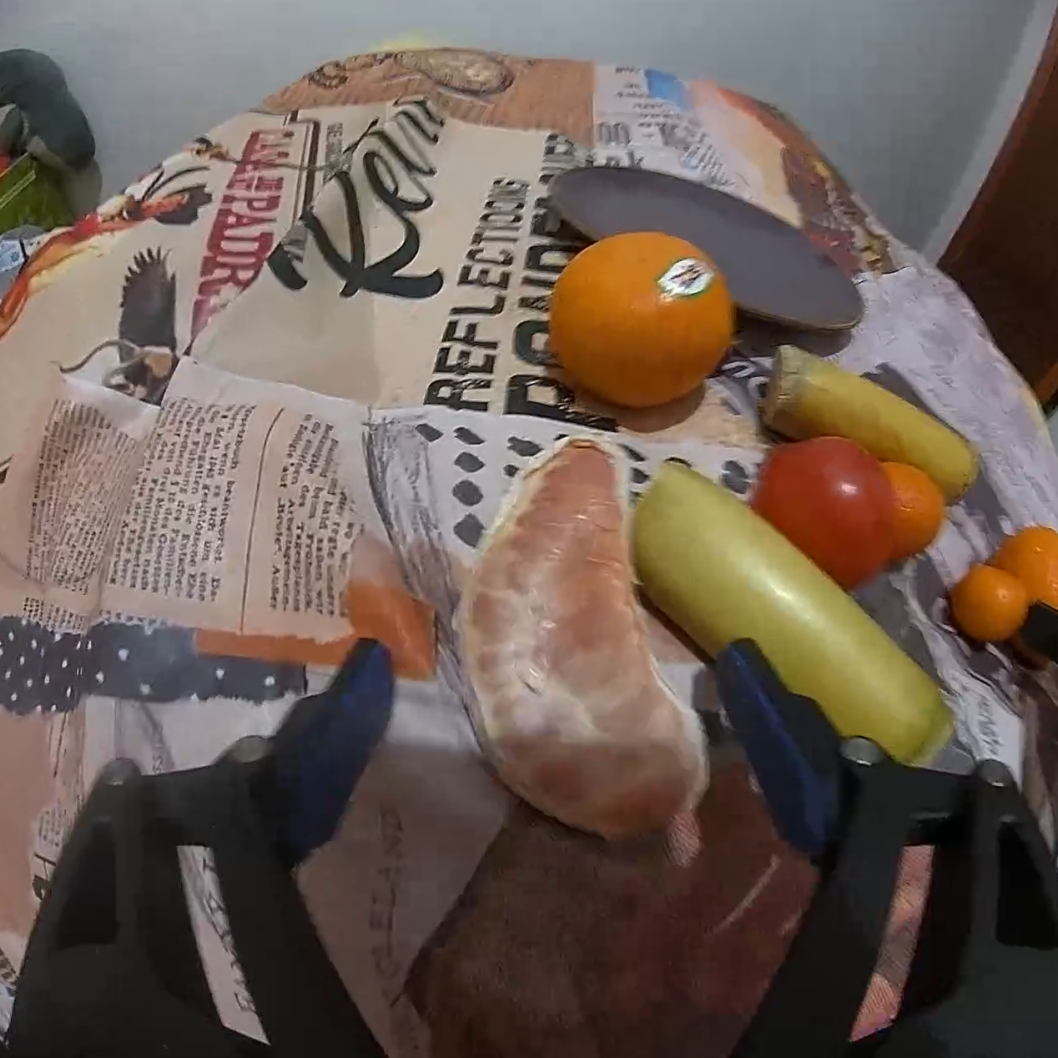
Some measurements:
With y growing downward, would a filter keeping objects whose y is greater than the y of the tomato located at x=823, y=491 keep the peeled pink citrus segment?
Yes
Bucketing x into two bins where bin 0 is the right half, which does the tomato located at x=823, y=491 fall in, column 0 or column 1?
Column 0
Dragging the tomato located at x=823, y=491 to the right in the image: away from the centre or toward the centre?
Away from the centre
